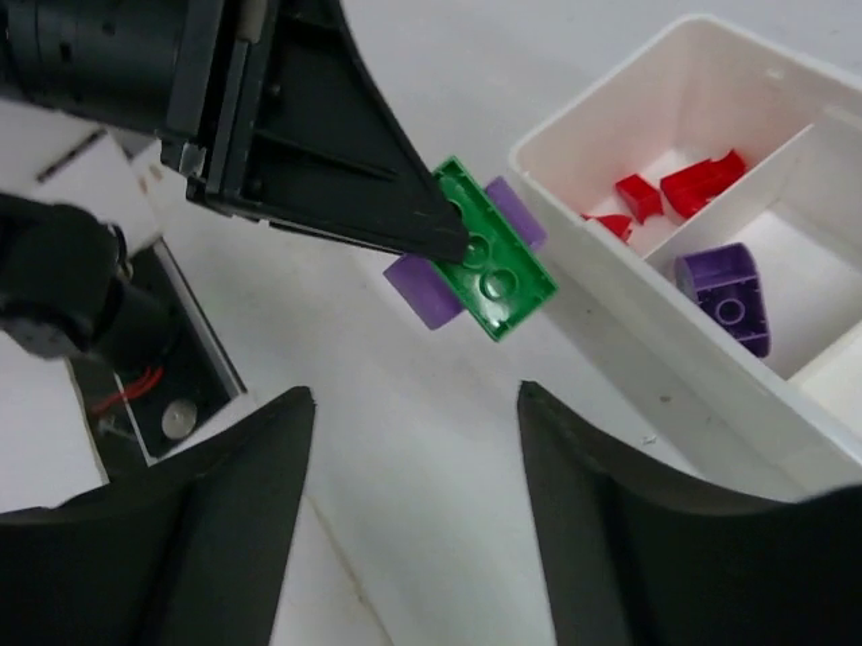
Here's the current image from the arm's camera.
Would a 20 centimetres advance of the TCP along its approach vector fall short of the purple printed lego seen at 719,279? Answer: no
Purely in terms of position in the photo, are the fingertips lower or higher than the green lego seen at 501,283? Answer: lower
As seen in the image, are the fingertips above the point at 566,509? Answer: yes
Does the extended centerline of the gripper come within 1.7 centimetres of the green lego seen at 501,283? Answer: no
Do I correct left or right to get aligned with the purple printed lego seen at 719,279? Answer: right
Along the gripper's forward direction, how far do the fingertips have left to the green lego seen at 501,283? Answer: about 5.8 centimetres
